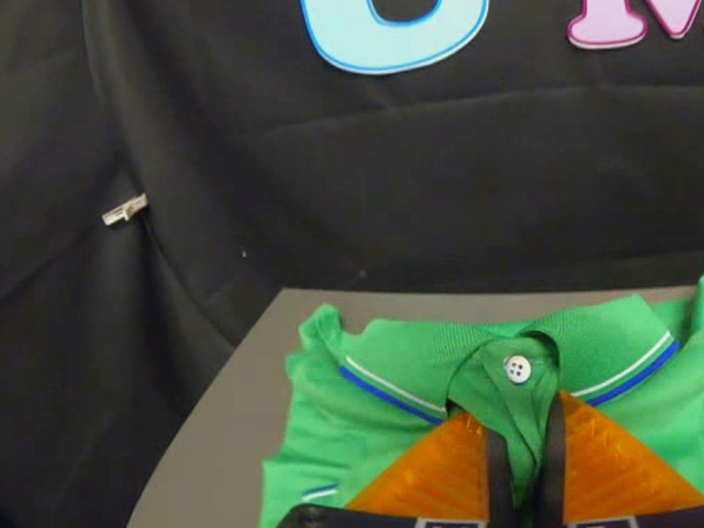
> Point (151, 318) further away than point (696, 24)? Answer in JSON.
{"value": true}
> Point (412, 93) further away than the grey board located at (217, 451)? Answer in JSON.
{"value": true}
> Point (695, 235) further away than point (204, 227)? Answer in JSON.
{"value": false}
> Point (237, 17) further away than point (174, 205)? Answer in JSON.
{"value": false}
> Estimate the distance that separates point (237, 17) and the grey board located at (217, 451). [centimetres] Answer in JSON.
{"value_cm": 69.6}
